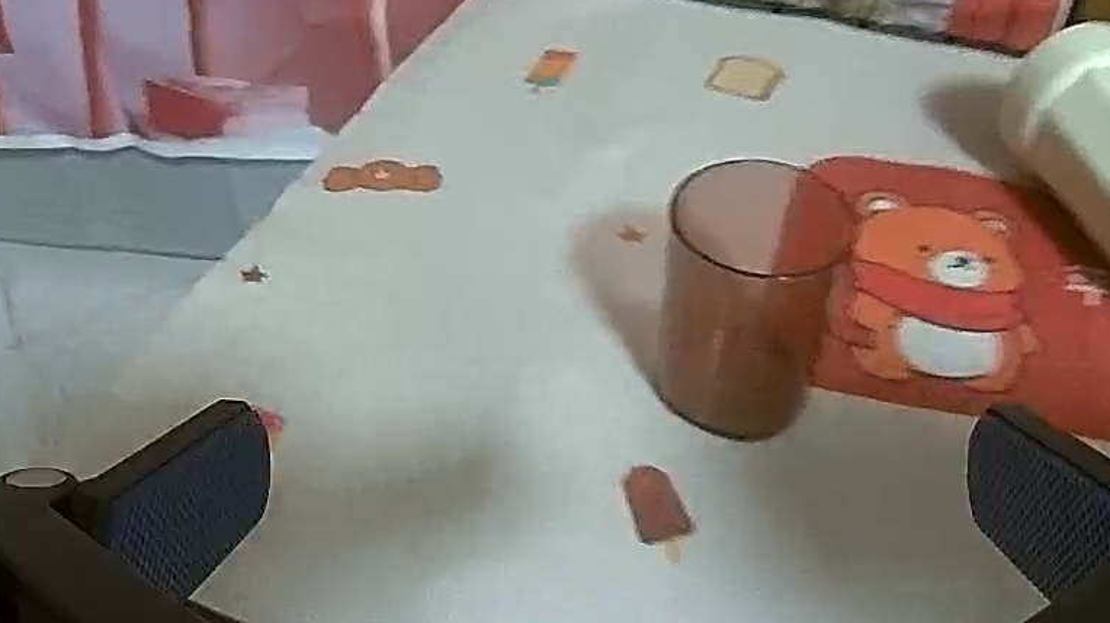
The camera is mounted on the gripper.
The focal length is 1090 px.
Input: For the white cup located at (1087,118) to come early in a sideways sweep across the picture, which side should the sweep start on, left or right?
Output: right
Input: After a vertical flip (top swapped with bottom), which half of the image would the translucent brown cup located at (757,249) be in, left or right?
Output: right
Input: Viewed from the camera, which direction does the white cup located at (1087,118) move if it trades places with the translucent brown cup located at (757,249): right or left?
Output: left
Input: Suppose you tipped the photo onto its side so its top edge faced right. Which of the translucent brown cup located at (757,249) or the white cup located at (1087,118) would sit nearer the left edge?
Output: the translucent brown cup
